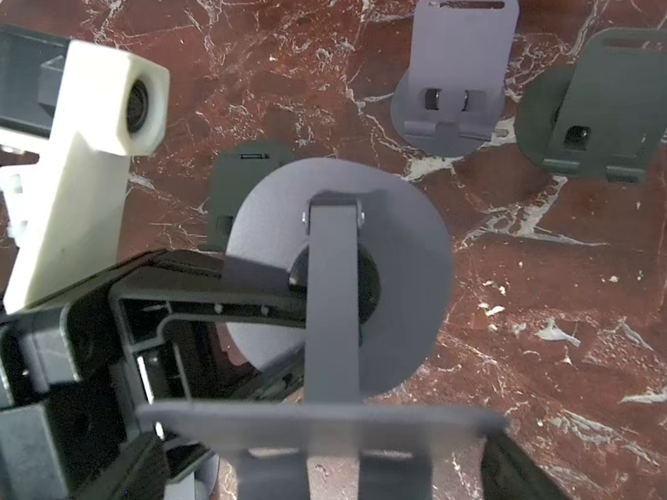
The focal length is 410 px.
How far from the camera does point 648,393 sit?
26.9 centimetres

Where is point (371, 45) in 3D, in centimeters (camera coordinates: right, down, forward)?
(3.2, -16.7, 34.5)

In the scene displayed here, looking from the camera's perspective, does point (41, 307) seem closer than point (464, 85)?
Yes

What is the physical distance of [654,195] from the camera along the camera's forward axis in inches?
11.23

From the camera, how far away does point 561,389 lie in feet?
0.915

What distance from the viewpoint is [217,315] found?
0.439ft

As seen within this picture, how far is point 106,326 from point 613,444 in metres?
0.296

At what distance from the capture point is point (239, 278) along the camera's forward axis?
0.146m

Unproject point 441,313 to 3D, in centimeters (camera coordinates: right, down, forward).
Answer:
(3.9, 2.1, 15.1)

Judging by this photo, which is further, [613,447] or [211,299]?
[613,447]

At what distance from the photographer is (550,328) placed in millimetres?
285

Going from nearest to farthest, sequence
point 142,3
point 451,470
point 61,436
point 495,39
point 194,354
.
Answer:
point 61,436 → point 194,354 → point 495,39 → point 451,470 → point 142,3

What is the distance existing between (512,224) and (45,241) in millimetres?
281

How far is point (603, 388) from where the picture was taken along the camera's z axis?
275 mm

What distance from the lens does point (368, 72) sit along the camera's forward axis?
0.342 meters

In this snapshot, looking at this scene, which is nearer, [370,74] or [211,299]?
[211,299]

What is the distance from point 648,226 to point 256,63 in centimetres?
32.9

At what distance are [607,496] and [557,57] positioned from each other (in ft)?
0.923

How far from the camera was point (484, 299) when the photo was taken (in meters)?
0.296

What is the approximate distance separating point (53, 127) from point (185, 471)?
111 mm

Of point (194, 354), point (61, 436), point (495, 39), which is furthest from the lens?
point (495, 39)

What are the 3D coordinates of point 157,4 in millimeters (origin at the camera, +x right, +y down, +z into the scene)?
(-184, -238, 401)

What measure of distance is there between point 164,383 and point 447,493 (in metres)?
0.224
